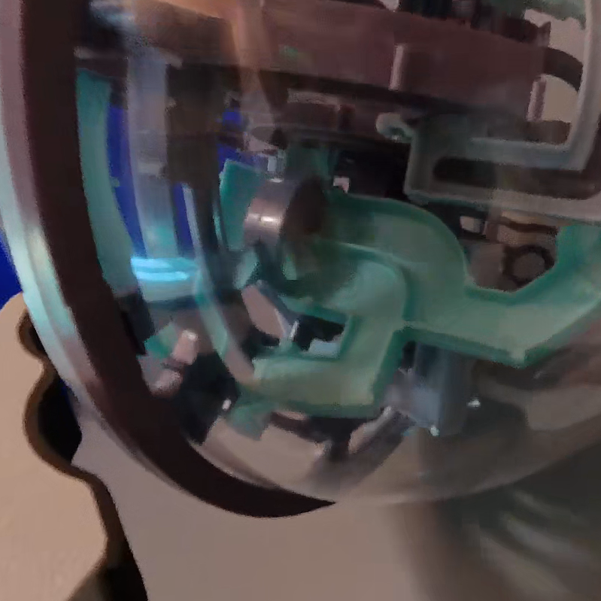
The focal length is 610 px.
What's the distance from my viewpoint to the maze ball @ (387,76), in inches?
~2.9 in

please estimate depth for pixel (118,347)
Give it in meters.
~0.083 m

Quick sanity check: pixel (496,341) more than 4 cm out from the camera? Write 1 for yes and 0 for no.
1

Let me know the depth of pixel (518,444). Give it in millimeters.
~96 mm

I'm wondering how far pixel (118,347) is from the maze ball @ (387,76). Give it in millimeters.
~48 mm

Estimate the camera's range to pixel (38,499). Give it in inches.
~3.2 in

